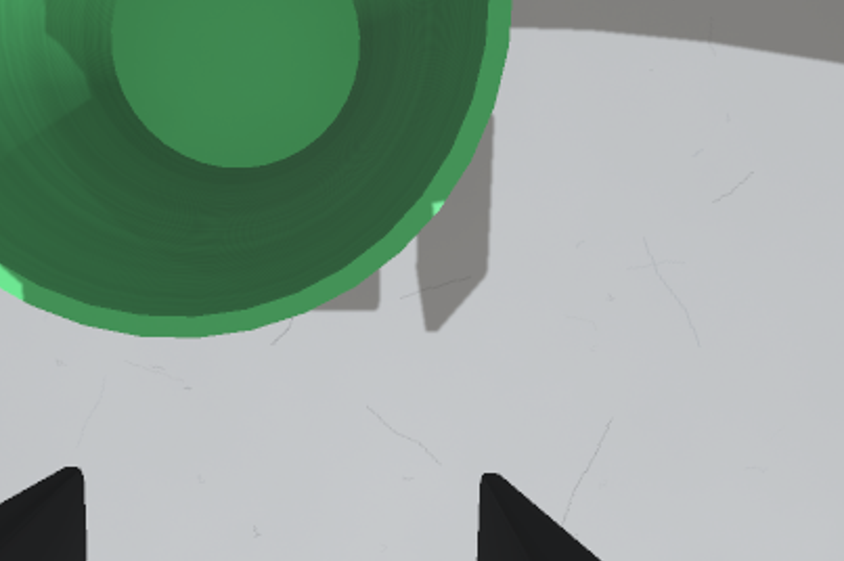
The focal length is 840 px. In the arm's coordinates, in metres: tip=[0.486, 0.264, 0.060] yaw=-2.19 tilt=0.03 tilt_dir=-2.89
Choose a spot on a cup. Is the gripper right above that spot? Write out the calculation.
Cup: at (168, 76)
Where the gripper would land: (296, 375)
Offset right in the image ≈ -0.029 m
Offset up in the image ≈ 0.072 m
Image right, in the arm's axes = (cos(yaw), sin(yaw)) = (cos(-2.19), sin(-2.19)) = (-0.580, -0.814)
Image up, in the arm's axes = (-sin(yaw), cos(yaw)) = (0.814, -0.580)
Move = offset right × image right + offset up × image up = -0.029 × (-0.580, -0.814) + 0.072 × (0.814, -0.580) = (0.075, -0.018) m
Goal = tip + move = (0.486, 0.264) + (0.075, -0.018) = (0.561, 0.246) m
Length of the move = √(0.075² + (-0.018)²) = 0.077 m
Lined up (within 0.02 m)? 0.077 ≥ 0.02, so no
